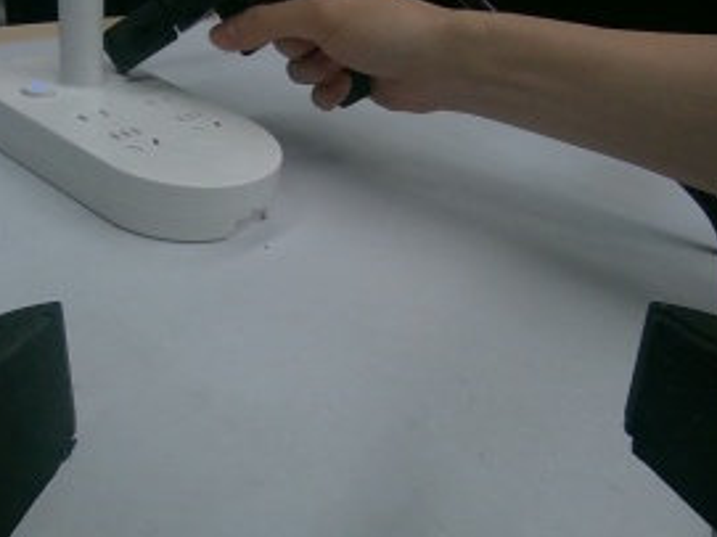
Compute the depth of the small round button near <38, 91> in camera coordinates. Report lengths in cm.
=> The distance from the camera to the small round button near <38, 91> is 27.9 cm.
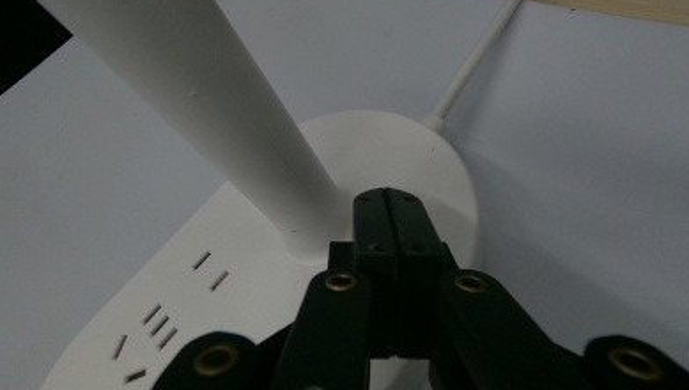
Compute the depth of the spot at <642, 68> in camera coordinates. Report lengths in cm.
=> The distance from the camera to the spot at <642, 68> is 14.9 cm.
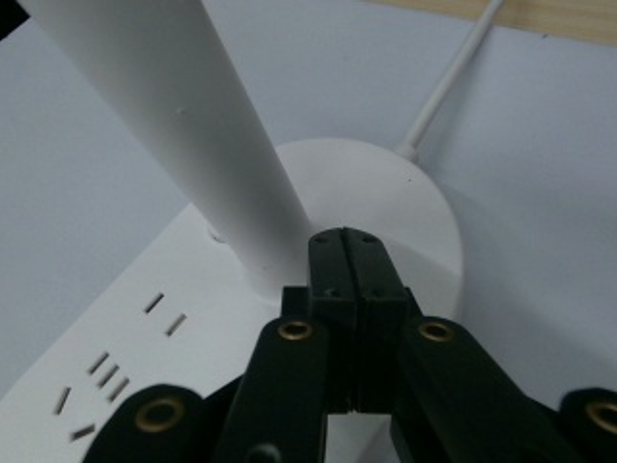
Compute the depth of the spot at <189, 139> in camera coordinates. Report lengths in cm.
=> The distance from the camera to the spot at <189, 139> is 7.3 cm.
